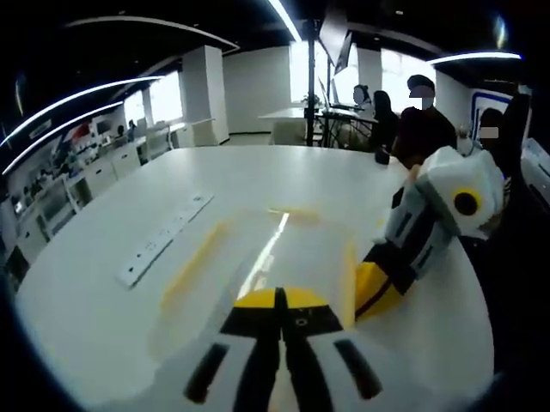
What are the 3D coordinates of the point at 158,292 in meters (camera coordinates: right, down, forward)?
(-0.169, 0.123, 0.194)

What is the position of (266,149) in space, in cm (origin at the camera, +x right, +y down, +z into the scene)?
(-4.6, -23.0, 72.5)

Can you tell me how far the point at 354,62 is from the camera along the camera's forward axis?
346.1 cm

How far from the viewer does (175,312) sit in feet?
0.567

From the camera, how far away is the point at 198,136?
11.747 ft

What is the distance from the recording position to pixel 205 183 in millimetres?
481

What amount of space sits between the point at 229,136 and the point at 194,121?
1.219 meters

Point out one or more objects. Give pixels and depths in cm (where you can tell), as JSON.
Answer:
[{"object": "storage box", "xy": [258, 249], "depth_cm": 27.0}, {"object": "white table", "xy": [103, 309]}, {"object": "white power strip", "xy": [163, 236], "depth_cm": 29.4}]

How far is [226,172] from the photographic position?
1.748ft

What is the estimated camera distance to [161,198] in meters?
0.422

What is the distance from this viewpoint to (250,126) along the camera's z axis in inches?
187.00

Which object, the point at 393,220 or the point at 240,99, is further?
the point at 240,99

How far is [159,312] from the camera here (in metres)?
0.167

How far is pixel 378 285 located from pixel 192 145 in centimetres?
327.3

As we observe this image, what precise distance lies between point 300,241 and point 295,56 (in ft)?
16.955

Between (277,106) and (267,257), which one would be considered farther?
(277,106)

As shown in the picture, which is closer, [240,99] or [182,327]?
[182,327]

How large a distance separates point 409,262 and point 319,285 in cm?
12.3
